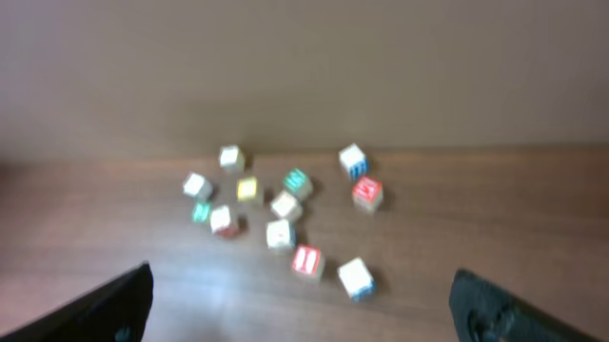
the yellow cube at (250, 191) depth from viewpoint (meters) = 0.466
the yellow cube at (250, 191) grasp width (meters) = 0.039
